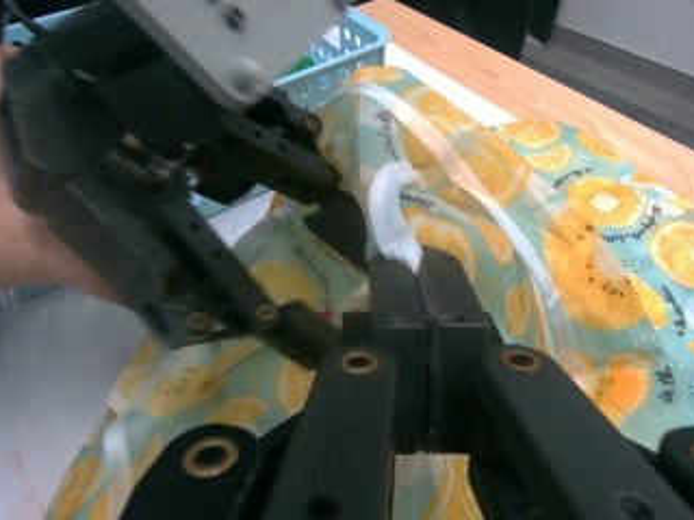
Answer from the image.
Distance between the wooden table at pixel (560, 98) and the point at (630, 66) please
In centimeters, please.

About 137.5 cm.

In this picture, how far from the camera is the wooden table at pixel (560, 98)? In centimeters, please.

I'd estimate 42.3 cm.

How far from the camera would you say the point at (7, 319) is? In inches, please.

Somewhere near 11.5 in.

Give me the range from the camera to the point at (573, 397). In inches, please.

It's roughly 2.4 in from the lens.

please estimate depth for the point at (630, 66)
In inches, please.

58.5 in from the camera.

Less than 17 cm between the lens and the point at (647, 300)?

nope

